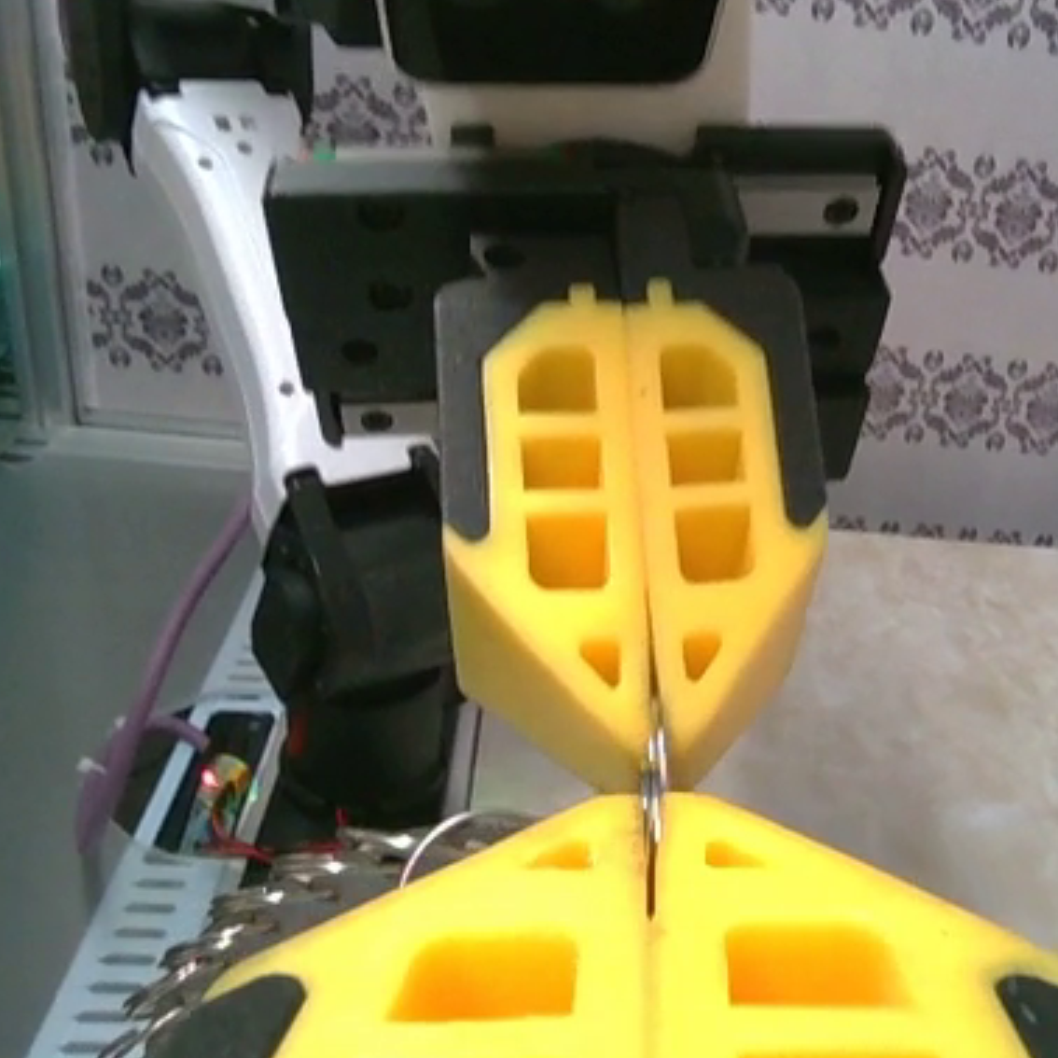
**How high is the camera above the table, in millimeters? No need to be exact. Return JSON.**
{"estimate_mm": 357}

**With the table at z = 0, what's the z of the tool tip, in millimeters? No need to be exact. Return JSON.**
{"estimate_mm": 284}

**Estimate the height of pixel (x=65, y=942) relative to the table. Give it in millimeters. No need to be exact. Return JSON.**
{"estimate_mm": 0}

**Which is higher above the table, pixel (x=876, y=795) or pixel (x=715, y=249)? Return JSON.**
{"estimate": "pixel (x=715, y=249)"}

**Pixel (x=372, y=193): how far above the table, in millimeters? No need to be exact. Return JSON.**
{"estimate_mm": 311}

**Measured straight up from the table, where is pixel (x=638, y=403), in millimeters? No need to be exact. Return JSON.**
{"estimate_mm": 295}

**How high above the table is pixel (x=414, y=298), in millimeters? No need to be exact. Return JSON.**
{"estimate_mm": 293}

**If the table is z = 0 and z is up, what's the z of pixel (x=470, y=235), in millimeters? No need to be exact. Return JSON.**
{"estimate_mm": 306}

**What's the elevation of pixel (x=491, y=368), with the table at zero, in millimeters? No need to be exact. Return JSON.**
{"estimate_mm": 297}

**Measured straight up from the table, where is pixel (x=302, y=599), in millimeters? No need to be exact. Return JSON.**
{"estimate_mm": 123}

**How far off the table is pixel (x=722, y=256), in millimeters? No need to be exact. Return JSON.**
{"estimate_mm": 309}

